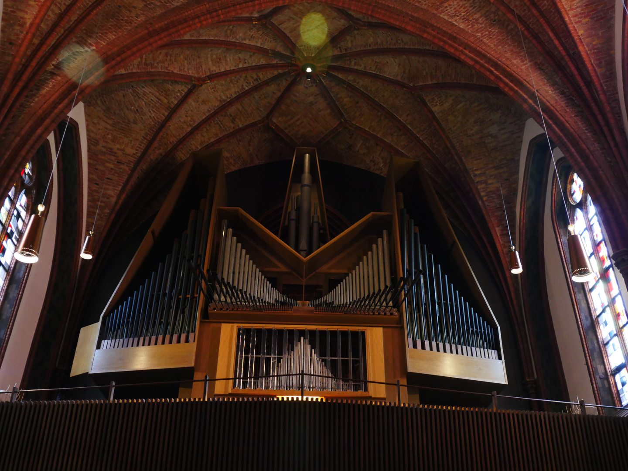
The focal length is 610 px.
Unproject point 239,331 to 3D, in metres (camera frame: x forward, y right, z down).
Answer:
(10.58, -1.29, 1.66)

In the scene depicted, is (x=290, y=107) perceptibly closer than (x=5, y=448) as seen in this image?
No

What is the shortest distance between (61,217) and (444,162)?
367 inches

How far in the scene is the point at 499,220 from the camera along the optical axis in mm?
14406

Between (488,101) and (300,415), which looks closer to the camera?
(300,415)

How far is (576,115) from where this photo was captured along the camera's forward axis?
10672 mm

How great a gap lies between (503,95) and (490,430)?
7705 millimetres

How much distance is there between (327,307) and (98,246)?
635 centimetres

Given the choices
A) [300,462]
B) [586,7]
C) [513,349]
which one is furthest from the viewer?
[513,349]

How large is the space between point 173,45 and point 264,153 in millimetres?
4649

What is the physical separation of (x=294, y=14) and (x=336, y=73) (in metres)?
1.93

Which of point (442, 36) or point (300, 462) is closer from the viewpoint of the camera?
point (300, 462)

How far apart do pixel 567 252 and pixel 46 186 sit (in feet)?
37.8

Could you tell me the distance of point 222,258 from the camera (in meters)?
11.6

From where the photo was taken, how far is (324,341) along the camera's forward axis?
10914 millimetres

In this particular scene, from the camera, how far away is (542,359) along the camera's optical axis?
43.8 ft

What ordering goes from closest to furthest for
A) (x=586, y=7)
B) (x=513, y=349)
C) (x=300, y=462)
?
(x=300, y=462) → (x=586, y=7) → (x=513, y=349)

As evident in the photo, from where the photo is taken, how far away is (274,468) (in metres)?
8.10

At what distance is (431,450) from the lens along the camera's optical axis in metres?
8.37

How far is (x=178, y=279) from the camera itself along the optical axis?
11.6 meters

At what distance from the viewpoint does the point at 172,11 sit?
459 inches

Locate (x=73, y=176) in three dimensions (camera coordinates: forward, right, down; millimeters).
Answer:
(14008, -5518, -1358)

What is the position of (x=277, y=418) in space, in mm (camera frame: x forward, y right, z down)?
(8398, -508, 2527)
